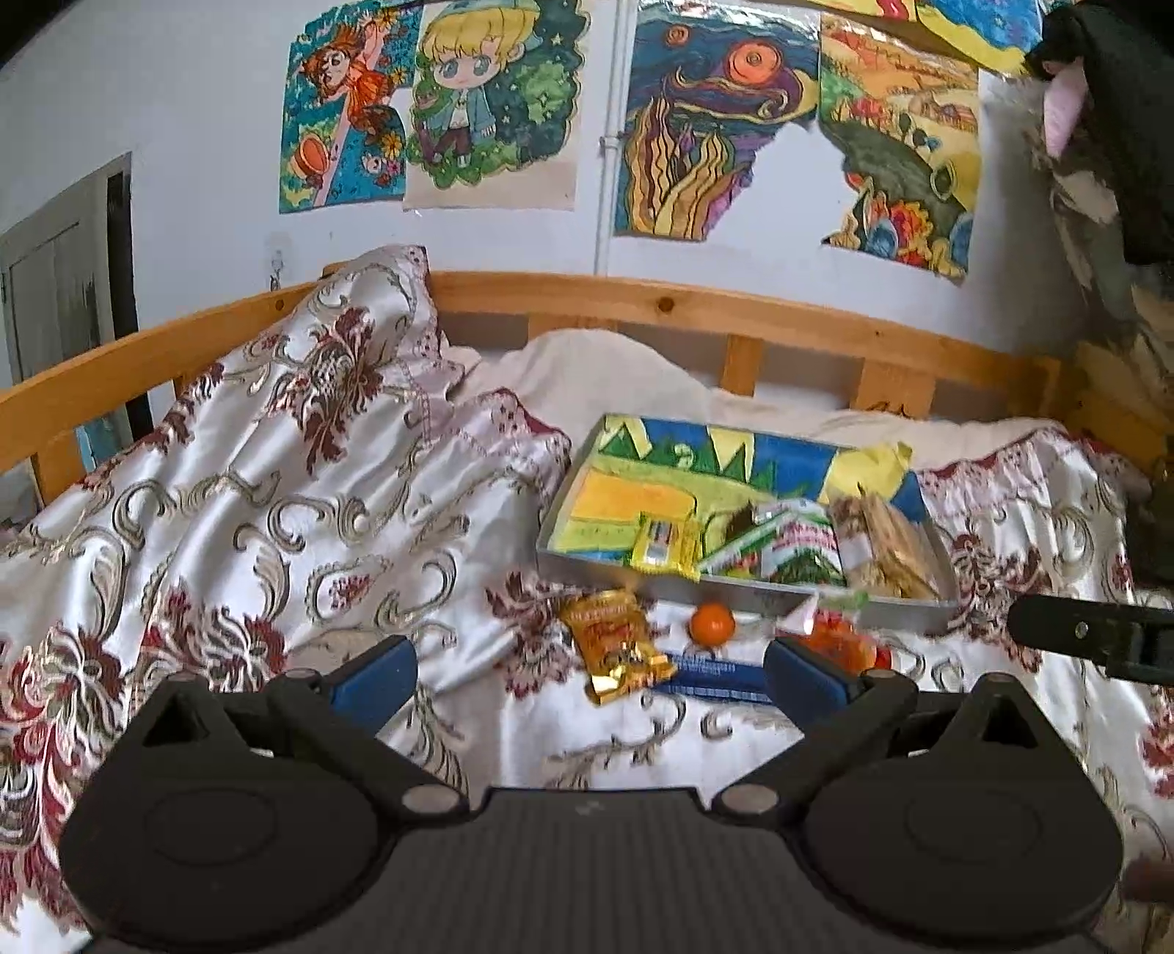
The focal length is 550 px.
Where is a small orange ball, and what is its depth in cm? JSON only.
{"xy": [712, 624], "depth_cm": 38.3}
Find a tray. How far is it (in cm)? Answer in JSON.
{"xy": [734, 591], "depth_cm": 39.7}
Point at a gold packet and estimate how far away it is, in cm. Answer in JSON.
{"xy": [616, 646], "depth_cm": 36.4}
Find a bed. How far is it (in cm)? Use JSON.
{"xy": [219, 514], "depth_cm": 29.1}
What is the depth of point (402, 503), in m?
0.446
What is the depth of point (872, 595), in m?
0.377
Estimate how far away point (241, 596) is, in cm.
29.4
